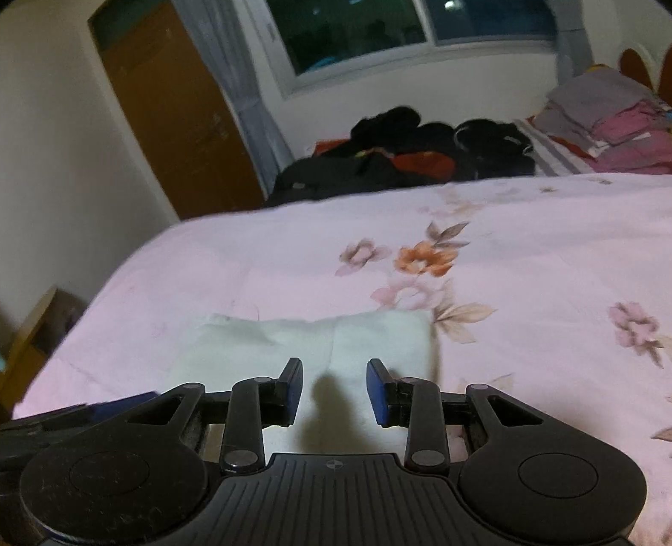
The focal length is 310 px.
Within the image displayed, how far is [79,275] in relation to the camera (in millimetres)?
1524

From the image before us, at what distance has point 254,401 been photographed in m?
0.081

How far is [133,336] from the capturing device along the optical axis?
0.330 m

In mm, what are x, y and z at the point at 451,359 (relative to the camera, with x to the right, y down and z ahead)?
(78, 58, 200)

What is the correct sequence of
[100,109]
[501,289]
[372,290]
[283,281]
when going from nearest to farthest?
1. [501,289]
2. [372,290]
3. [283,281]
4. [100,109]

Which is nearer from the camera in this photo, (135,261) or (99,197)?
(135,261)

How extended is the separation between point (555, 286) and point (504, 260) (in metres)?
0.053

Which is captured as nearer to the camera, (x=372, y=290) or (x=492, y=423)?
(x=492, y=423)

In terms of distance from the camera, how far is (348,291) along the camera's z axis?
10.99 inches

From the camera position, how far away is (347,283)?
287mm

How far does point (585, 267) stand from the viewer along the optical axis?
0.702 feet

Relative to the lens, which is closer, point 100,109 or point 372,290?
point 372,290

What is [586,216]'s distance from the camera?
25.9 cm

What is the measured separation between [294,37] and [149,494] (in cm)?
200.2

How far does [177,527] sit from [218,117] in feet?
6.933

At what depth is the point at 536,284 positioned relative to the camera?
22.1 centimetres

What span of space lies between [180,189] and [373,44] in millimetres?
1669

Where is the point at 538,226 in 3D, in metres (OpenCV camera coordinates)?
(0.203, -0.049, 0.272)

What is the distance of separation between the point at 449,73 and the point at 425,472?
1837 mm

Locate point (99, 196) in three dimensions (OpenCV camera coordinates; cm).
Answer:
(-162.2, -55.4, 170.6)

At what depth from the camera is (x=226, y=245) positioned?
0.433 metres

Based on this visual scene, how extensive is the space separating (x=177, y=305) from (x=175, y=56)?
1991 millimetres

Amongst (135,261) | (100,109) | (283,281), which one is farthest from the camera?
(100,109)
